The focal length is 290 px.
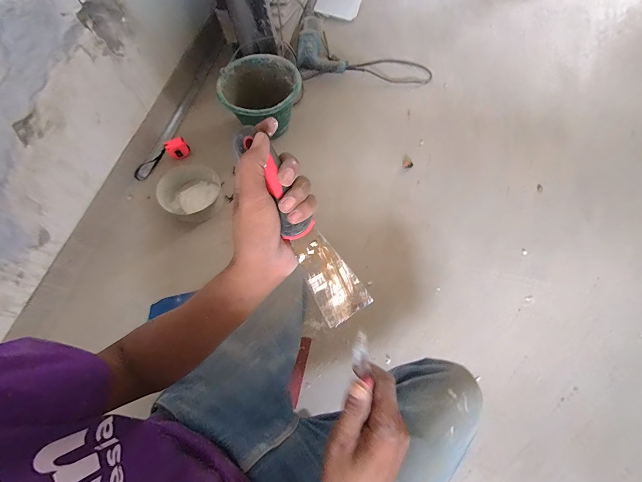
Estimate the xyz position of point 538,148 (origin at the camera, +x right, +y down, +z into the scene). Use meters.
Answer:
(0.777, -0.329, 1.032)

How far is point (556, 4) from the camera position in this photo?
4.599 feet

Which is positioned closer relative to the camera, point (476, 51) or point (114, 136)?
point (114, 136)

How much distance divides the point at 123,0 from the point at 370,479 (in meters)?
1.217

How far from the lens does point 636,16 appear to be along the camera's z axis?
4.402 feet

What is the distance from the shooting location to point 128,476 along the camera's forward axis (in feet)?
1.017

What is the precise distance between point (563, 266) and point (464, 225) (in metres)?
0.305

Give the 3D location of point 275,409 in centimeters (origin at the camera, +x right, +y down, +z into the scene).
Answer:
(-7.7, 28.3, 48.6)

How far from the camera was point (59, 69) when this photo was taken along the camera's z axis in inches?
26.98

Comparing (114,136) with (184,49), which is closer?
(114,136)

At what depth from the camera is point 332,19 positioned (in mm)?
1338

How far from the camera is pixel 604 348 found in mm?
781

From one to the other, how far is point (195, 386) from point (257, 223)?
1.281 ft

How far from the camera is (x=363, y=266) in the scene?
2.855ft

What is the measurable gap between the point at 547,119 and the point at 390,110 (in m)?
0.591

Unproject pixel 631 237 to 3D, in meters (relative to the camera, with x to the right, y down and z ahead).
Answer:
(0.975, -0.012, 0.907)

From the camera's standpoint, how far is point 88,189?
31.56 inches

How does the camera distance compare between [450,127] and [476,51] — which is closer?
[450,127]

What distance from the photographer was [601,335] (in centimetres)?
79.2

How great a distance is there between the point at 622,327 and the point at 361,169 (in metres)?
0.880

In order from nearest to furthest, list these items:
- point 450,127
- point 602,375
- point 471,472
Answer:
point 471,472
point 602,375
point 450,127

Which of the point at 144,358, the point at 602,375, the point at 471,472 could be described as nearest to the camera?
the point at 144,358

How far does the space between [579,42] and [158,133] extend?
71.68 inches
